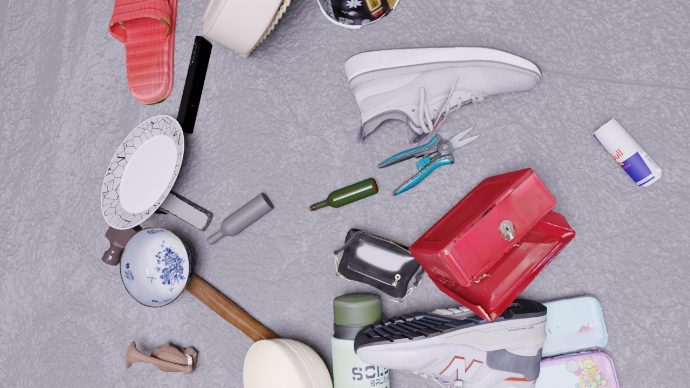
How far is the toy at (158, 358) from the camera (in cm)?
73.8
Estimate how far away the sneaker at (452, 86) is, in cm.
67.8
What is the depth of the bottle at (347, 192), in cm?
72.1
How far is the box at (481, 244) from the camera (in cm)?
60.6
